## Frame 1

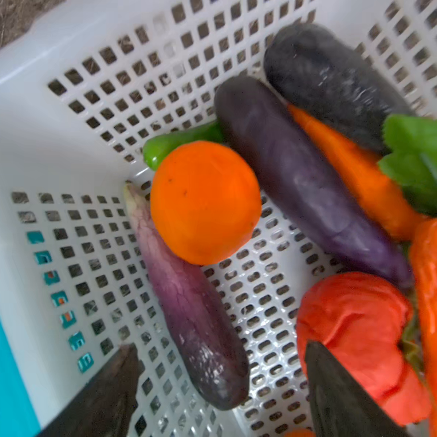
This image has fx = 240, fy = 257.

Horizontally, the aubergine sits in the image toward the right.
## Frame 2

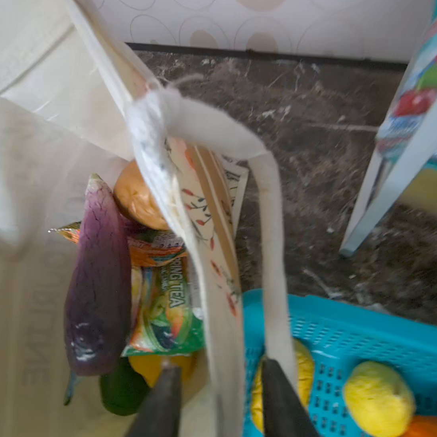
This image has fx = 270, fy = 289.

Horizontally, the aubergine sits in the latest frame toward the left.
